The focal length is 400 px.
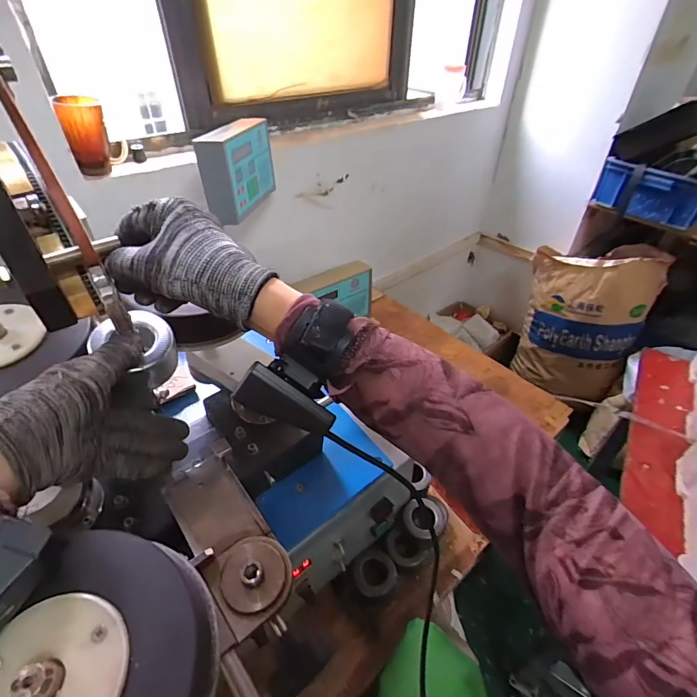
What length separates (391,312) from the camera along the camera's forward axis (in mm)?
1127

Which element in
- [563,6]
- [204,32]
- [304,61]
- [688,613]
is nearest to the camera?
[688,613]

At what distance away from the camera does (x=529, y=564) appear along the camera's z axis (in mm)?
227

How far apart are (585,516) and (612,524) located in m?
0.013

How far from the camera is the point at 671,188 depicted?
1117 millimetres

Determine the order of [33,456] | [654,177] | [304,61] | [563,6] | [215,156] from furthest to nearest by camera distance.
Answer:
[563,6] → [654,177] → [304,61] → [215,156] → [33,456]

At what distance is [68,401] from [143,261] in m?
0.100

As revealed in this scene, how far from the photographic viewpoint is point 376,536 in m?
0.568

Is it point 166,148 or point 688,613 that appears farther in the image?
point 166,148

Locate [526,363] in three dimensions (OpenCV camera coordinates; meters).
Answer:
(0.680, 0.059, 1.520)

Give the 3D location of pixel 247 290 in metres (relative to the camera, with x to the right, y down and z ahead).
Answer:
(-0.066, -0.038, 0.257)

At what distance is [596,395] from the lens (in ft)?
5.092

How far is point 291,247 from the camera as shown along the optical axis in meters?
1.158

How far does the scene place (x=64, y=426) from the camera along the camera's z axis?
9.51 inches

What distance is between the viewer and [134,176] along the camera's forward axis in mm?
790

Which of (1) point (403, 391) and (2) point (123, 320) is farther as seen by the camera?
(2) point (123, 320)

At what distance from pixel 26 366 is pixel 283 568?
0.837 feet

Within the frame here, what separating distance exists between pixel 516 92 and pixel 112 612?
165.6cm

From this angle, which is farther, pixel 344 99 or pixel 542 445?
pixel 344 99

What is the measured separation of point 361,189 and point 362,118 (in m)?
0.196

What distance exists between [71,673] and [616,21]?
1.686 meters

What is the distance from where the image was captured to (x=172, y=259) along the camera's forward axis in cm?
26.2

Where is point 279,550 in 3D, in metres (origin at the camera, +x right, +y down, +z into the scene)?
(-0.057, 0.165, 0.325)
